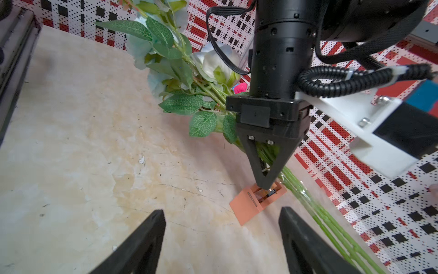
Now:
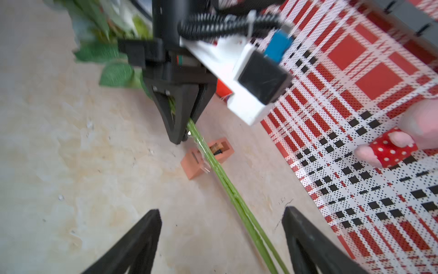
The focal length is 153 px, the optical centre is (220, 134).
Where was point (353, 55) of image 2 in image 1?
[400, 87]
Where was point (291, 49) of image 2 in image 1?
hidden
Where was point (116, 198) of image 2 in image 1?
[171, 250]
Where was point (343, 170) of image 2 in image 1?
[410, 215]
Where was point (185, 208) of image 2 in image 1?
[243, 265]
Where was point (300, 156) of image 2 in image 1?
[348, 196]
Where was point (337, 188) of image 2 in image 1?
[405, 239]
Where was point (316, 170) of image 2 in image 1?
[371, 213]
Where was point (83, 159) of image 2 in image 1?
[137, 200]
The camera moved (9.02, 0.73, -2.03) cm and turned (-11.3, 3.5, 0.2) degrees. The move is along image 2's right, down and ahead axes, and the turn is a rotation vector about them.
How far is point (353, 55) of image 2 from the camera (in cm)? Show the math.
Same point in image 1: (400, 87)
Lens distortion: small, but non-square pixels can throw off triangulation
Depth by eye ~ 44.4 cm
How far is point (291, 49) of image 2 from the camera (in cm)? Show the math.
Same point in image 1: hidden, so can't triangulate
Depth by eye ~ 56.6 cm
